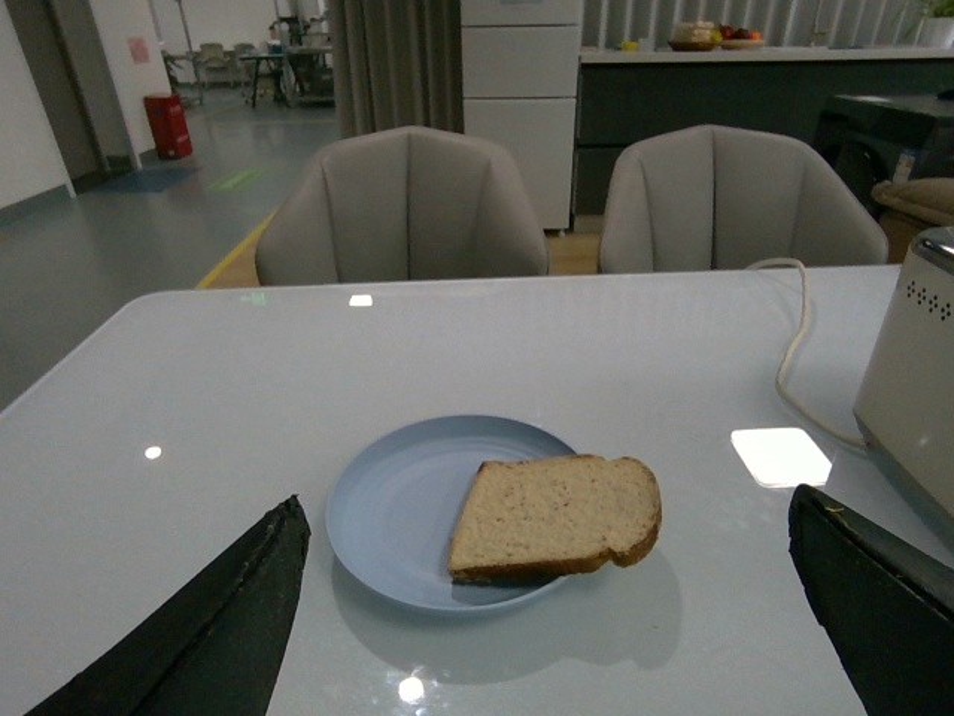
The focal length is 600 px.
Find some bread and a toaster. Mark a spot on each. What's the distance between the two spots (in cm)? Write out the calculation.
Bread: at (555, 515), depth ≈ 39.8 cm
Toaster: at (905, 394), depth ≈ 44.2 cm
Offset across the image ≈ 28.0 cm
Depth offset = 44.2 − 39.8 = 4.4 cm
Total distance = √(offset across the image² + depth offset²) = √(28.0² + 4.4²) = 28.3 cm
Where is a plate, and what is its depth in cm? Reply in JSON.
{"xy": [395, 503], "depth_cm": 45.5}
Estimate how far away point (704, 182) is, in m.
1.012
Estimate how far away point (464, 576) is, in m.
0.381
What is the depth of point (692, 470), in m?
0.486
